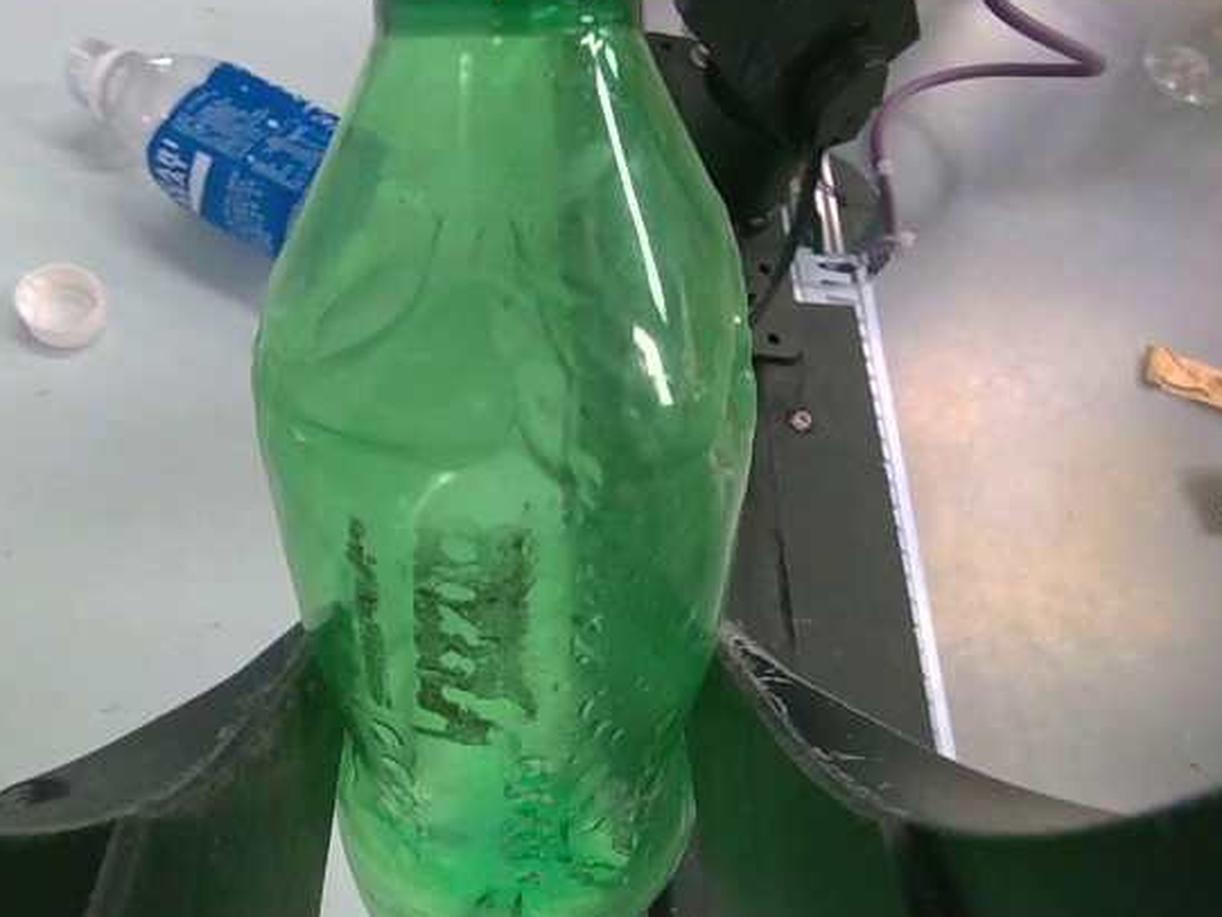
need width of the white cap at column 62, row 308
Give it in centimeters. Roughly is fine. The white cap at column 62, row 308: about 3 cm.
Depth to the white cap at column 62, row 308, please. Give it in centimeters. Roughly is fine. I'd estimate 34 cm.
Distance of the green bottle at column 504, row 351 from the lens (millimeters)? Its depth is about 88 mm.
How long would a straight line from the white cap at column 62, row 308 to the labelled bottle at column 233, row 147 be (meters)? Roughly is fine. Estimated: 0.09 m.
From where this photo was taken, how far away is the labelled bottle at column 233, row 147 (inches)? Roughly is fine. Depth: 13 in.
